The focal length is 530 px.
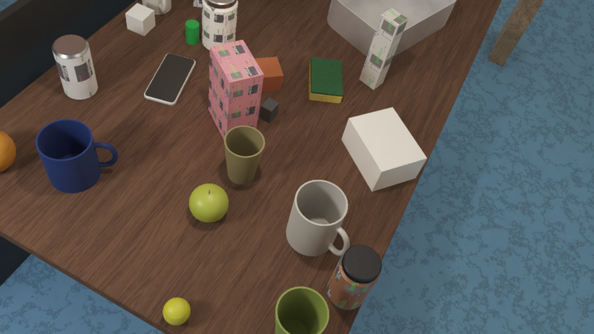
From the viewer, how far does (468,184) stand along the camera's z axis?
1888 millimetres

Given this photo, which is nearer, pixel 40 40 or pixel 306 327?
pixel 306 327

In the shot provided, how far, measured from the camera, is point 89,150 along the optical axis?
909mm

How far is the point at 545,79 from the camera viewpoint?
2296 millimetres

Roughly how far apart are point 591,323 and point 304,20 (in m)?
1.28

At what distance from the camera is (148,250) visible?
0.92 metres

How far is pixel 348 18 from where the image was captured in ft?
4.20

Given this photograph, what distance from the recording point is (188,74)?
116.5 centimetres

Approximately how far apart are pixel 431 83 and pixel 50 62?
0.89 meters

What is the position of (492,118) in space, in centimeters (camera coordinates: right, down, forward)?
(77.7, -19.3, 210.4)

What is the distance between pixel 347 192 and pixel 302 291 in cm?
29.4

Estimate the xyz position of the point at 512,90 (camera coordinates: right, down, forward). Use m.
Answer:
(0.906, -0.320, 2.220)

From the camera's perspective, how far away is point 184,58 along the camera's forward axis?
46.87 inches

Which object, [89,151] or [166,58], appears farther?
[166,58]

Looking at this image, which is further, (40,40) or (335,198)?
(40,40)

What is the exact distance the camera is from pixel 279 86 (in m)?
1.18

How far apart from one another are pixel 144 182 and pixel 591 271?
1508 mm

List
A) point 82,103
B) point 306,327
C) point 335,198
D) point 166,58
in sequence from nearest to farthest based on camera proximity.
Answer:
point 306,327, point 335,198, point 82,103, point 166,58

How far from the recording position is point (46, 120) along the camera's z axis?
104.6cm

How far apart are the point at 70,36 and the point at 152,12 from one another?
240 millimetres

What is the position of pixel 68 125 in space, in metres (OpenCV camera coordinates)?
(-0.406, -0.074, 0.942)

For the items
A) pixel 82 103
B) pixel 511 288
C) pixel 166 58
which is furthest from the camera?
pixel 511 288

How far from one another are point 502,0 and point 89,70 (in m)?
2.20
